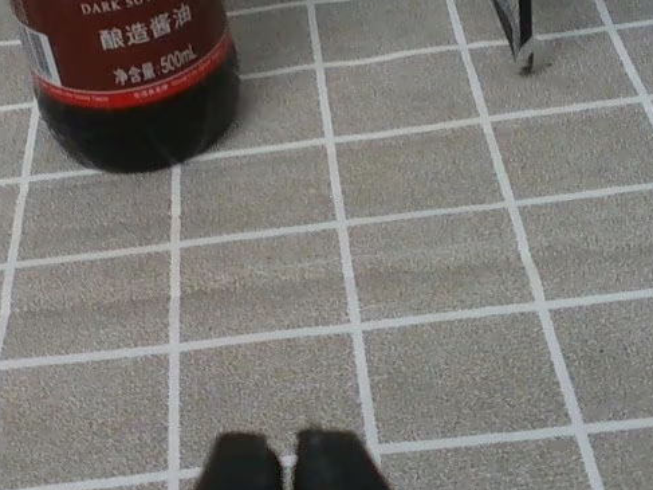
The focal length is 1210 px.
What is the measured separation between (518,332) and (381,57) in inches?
5.02

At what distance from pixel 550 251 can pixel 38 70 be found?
157 mm

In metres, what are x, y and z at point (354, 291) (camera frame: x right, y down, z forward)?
(0.008, 0.013, 0.327)

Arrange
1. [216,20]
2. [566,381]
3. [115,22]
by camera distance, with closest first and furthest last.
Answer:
[566,381]
[115,22]
[216,20]

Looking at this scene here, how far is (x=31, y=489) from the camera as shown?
28.9cm

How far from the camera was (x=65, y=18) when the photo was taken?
0.330 m

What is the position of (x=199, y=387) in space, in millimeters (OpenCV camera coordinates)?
(-32, 36, 307)

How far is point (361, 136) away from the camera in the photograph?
1.228 ft

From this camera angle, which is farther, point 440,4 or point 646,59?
point 440,4

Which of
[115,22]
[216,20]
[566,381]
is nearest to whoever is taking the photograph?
[566,381]

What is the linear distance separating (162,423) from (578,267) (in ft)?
0.384

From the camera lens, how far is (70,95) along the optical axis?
0.351m

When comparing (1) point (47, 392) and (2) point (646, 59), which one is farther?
(2) point (646, 59)

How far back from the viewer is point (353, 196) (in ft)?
1.163

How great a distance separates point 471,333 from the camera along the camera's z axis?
0.312 m

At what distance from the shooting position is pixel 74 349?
320 millimetres

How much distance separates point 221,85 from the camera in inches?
14.60

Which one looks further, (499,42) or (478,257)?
(499,42)

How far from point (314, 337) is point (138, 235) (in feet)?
0.221

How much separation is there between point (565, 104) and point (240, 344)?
13.2 cm

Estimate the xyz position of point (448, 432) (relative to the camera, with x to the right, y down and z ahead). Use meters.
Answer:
(0.029, 0.045, 0.291)

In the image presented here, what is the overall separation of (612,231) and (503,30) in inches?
3.99

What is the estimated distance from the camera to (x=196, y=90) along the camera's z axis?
1.179 ft
